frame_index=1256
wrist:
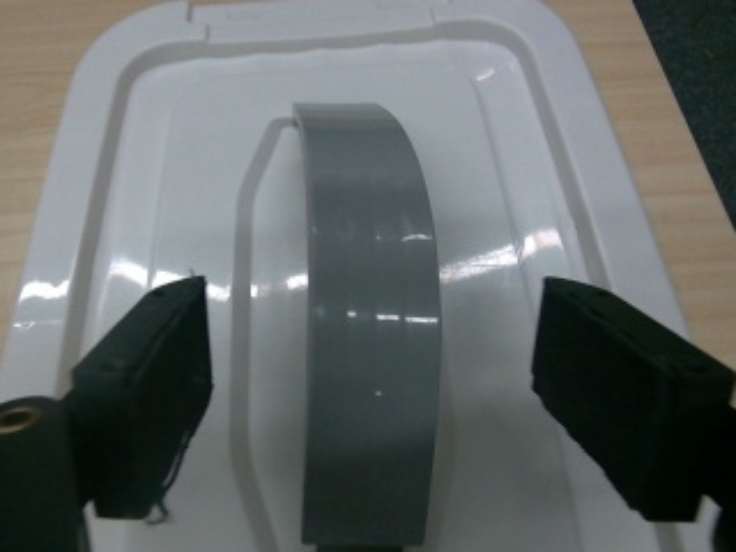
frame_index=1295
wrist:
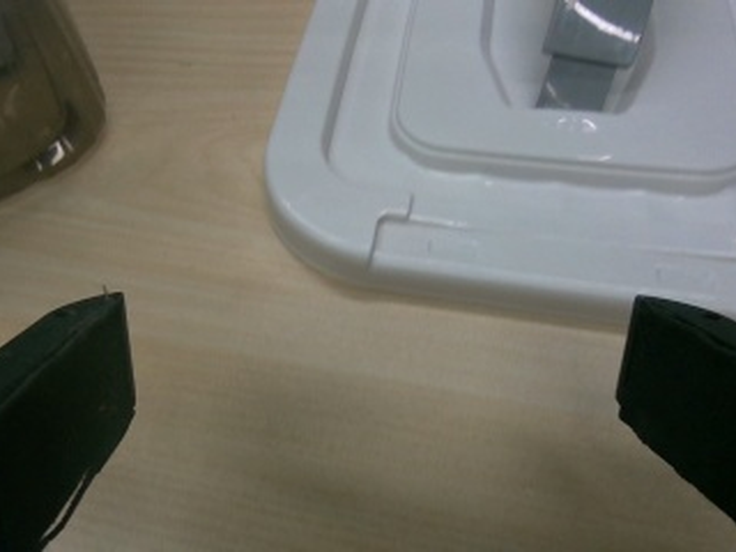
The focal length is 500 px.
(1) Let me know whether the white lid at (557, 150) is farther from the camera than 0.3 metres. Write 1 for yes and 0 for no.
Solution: 0
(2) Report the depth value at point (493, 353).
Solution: About 0.124 metres from the camera.
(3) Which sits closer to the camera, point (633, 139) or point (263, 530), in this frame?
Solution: Closer: point (263, 530)
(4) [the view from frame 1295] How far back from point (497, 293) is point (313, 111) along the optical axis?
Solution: It's 0.023 metres deeper.
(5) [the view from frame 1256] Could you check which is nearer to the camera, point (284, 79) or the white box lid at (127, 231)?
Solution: Going with the white box lid at (127, 231).
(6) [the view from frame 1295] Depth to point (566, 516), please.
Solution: Roughly 0.106 metres.
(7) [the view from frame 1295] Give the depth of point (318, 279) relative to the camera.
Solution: About 0.136 metres from the camera.
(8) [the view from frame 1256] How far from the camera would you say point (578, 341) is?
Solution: Point (578, 341) sits about 0.085 metres away.
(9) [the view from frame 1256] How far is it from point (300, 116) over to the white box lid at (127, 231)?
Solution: Around 0.065 metres.
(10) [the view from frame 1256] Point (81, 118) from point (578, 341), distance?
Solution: About 0.157 metres apart.
